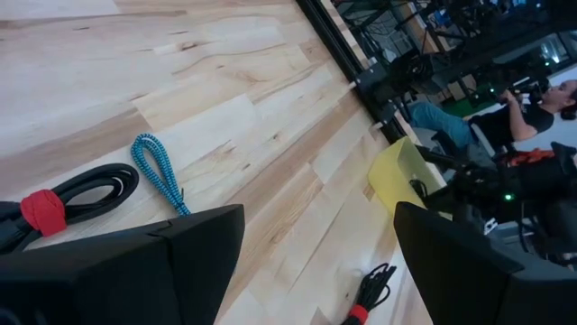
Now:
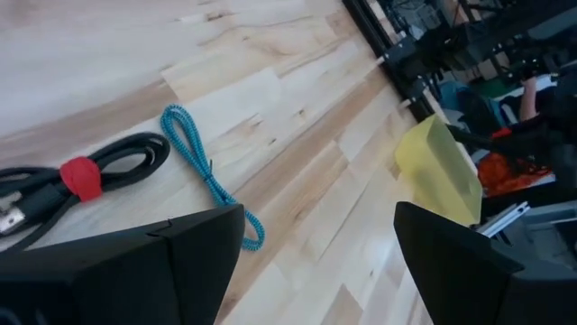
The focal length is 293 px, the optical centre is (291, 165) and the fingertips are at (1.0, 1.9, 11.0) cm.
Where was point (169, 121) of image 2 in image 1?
[139, 150]
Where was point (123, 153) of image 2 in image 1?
[89, 184]
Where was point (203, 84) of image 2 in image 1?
[176, 112]
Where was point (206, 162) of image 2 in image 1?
[177, 190]
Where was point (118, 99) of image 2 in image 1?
[86, 130]
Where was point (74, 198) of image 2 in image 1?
[35, 233]
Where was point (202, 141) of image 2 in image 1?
[173, 169]
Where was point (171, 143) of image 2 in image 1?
[141, 172]
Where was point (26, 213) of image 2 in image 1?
out of view
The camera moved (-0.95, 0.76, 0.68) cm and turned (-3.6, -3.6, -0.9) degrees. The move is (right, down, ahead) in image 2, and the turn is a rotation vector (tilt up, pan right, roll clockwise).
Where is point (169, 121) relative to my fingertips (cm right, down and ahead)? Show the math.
Match in image 1: (139, 150)
Lens distortion: small
With the camera's turn undone = (139, 150) rotated by (3.6, 3.6, 0.9) degrees = (161, 130)
Shift in y = 130 - 121 = 9 px, too small to triangulate
Estimated depth ≈ 26.4 cm
Right of the camera = (x - centre x) * depth / focal length = (169 - 291) * 26.4 / 293 = -11.0 cm
Down from the camera = (y - centre y) * depth / focal length = (121 - 165) * 26.4 / 293 = -4.0 cm
Offset = (right, down, depth) - fingertips = (-11.0, -4.0, 26.4) - (1.0, 1.9, 11.0) = (-12.0, -5.9, 15.4) cm
Between the fingers? no
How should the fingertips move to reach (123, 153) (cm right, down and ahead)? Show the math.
Match in image 1: (89, 184)
Lens distortion: small
With the camera's turn undone = (89, 184) rotated by (3.6, 3.6, 0.9) degrees = (115, 162)
Shift in y = 162 - 153 = 9 px, too small to triangulate
Estimated depth ≈ 21.3 cm
Right of the camera ≈ -12.4 cm
Down from the camera ≈ -0.9 cm
Offset = (right, down, depth) - fingertips = (-12.4, -0.9, 21.3) - (1.0, 1.9, 11.0) = (-13.4, -2.8, 10.3) cm
Between the fingers? no
